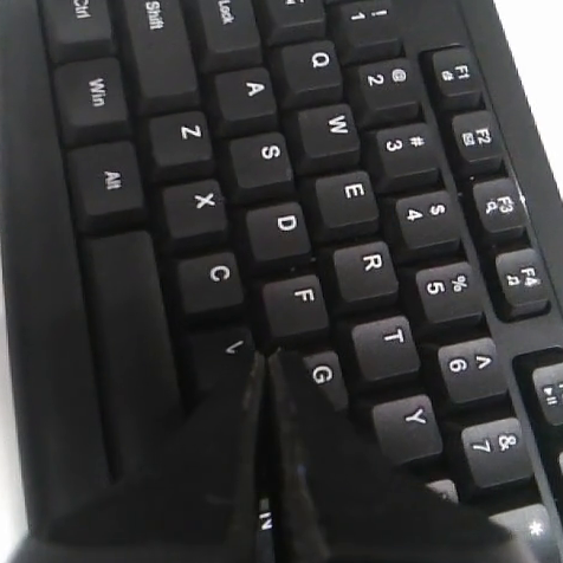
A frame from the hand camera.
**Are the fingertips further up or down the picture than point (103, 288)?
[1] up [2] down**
2

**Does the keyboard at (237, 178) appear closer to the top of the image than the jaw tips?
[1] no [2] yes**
2

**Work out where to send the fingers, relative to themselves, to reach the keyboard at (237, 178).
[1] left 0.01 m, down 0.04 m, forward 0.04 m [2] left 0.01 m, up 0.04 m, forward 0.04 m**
2

